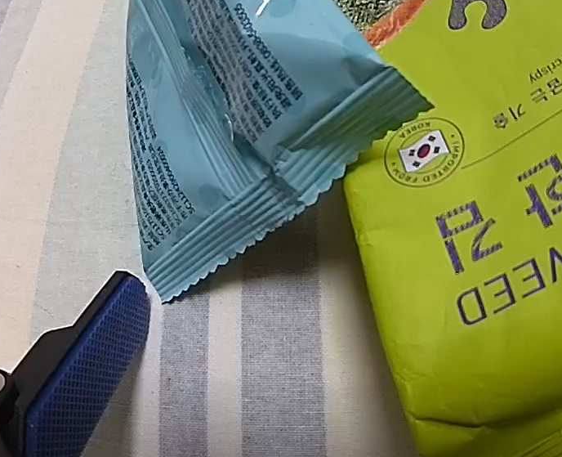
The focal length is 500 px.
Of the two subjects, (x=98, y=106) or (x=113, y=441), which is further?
(x=98, y=106)

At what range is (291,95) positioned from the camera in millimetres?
88

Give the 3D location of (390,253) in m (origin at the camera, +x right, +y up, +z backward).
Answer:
(0.018, -0.004, -0.084)

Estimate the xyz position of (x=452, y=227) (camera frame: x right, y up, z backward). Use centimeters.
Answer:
(2.8, 0.0, -7.9)

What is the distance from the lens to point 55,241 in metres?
0.132

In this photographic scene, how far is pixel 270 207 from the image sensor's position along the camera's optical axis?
0.098 m

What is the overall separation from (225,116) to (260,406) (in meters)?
0.063

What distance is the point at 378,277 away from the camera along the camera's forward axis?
8.4 cm

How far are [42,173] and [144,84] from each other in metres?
0.047

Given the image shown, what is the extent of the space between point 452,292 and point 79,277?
9.5 centimetres

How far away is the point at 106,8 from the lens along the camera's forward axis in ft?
0.531

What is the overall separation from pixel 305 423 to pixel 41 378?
0.055m

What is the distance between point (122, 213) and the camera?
0.432 ft

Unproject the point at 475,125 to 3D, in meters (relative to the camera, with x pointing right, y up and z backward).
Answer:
(0.034, 0.017, -0.082)

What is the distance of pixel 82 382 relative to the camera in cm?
8.9

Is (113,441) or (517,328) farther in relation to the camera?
(113,441)

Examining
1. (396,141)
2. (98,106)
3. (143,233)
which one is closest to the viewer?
(396,141)

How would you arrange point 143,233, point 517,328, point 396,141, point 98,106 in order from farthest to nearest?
point 98,106 → point 143,233 → point 396,141 → point 517,328

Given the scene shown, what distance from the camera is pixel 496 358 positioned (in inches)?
2.64

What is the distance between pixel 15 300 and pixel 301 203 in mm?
88

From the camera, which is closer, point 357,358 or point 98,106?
point 357,358

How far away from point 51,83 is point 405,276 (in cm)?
13.3

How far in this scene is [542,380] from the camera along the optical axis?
63mm
